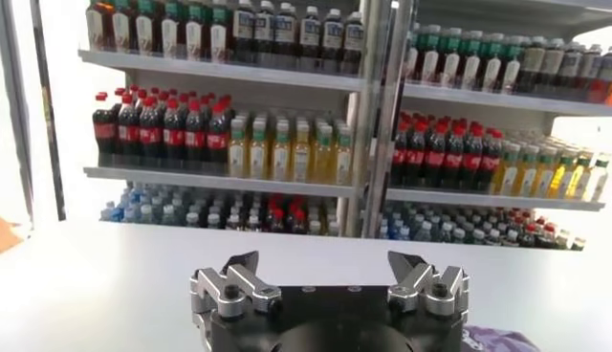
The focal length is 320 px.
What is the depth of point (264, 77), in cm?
99.5
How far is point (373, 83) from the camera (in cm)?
100.8
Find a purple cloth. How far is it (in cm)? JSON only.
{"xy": [483, 339], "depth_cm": 34.5}
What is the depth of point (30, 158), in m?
1.634
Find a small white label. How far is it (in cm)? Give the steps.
Location: (168, 25)
Edge pixels: (169, 19), (169, 57)
Span in pixels = 57 - 19 = 38 px
Physical span ≈ 11.0 cm
Distance = focal length * physical span / span in pixels = 320 * 11.0 / 38 = 92.6 cm
